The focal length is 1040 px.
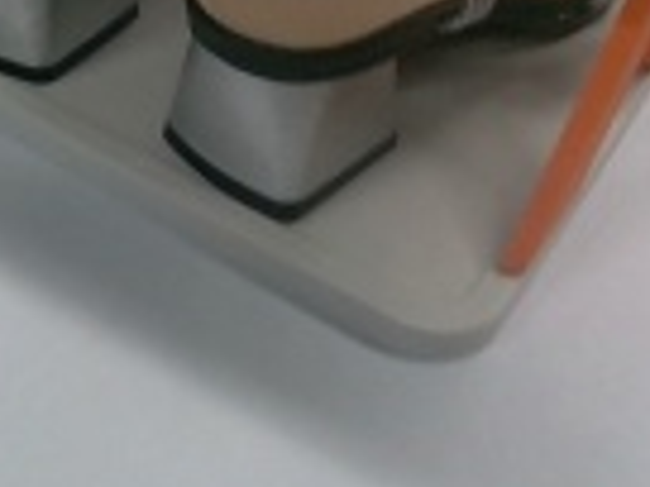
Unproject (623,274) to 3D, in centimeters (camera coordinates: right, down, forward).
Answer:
(8.1, 0.8, 29.1)

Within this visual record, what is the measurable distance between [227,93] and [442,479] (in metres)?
0.106

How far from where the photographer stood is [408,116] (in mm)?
310

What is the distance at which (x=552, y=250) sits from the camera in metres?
0.290

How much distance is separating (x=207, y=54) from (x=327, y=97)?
0.106 feet

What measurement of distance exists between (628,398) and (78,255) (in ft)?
0.474

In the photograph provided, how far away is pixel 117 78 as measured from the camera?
31.3cm

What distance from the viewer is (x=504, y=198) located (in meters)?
0.293

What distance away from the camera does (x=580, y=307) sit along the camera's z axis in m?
0.282

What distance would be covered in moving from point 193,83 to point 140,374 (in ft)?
0.251

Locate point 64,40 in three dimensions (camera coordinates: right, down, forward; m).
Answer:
(-0.079, -0.061, 0.305)

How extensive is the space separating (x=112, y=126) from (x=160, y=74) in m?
0.029

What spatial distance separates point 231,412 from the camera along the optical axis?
0.249m

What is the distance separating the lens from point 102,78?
0.313 m

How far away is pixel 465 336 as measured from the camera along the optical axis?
26.0 cm

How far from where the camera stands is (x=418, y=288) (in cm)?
26.6

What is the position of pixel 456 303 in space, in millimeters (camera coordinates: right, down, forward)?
(32, 14, 264)
